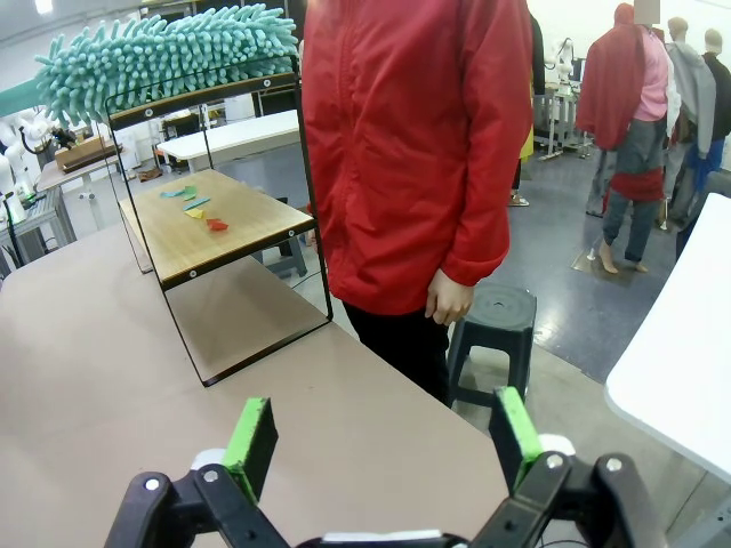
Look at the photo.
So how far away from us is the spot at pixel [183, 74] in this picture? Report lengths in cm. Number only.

36.2

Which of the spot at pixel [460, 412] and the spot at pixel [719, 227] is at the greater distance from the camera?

spot at pixel [460, 412]

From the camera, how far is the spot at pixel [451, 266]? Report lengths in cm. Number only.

62.2

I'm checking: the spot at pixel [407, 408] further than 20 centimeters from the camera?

yes

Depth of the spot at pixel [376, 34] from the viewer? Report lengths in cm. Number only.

51.8

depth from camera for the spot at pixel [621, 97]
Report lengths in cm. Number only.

165.4

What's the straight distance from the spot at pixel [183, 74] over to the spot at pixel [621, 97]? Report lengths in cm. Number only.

210.8

